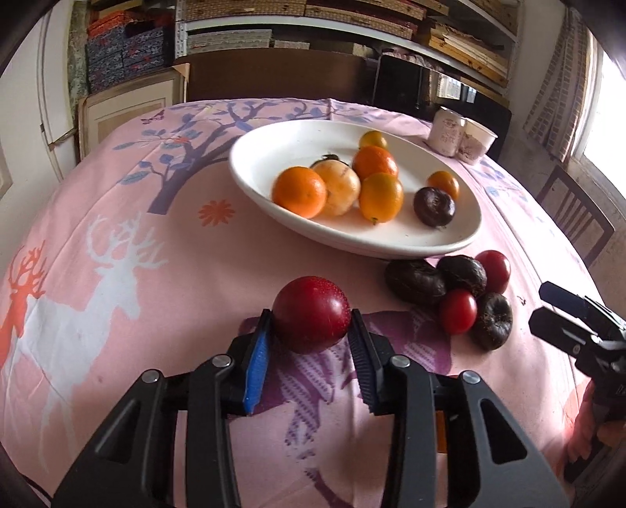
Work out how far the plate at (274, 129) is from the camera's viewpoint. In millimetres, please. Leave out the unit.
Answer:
255
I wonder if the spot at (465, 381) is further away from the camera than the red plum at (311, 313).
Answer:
no
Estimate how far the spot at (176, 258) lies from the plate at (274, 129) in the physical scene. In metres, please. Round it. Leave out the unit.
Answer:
0.19
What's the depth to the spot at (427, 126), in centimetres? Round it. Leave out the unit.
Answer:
50
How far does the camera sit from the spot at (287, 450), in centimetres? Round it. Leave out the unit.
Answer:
9
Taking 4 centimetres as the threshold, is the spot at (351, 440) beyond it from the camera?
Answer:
yes
